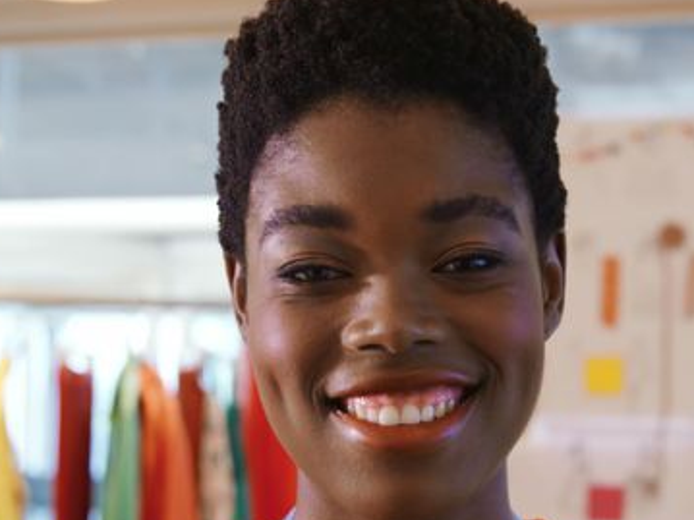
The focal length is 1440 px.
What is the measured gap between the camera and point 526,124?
1023 mm

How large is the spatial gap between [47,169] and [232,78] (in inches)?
114

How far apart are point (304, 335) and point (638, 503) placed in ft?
7.71

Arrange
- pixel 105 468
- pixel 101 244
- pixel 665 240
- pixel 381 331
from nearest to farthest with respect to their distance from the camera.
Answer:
pixel 381 331 < pixel 105 468 < pixel 665 240 < pixel 101 244

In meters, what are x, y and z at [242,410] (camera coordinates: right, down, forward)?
(-0.20, 0.29, 2.75)

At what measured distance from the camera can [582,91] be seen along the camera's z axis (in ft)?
11.0

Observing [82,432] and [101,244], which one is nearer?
[82,432]

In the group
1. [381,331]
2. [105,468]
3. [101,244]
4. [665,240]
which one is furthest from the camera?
[101,244]

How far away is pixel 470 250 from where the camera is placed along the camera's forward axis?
96cm

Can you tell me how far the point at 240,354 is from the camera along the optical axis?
2.96 meters

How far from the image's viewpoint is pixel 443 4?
99 centimetres

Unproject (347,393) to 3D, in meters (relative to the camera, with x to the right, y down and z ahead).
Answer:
(0.00, 0.09, 0.96)

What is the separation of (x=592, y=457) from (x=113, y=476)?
1.15 metres

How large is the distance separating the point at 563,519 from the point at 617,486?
5.7 inches

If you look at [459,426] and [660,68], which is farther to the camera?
[660,68]

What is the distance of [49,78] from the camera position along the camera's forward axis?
3.86m

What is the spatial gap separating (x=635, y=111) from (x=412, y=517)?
8.14 feet

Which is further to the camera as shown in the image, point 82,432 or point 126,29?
point 126,29

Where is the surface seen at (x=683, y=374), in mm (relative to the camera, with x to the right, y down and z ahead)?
(754, 256, 3183)

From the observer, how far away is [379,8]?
991mm

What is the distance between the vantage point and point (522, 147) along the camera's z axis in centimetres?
103

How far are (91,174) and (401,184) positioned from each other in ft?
9.71

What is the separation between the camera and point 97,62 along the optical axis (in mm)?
3810
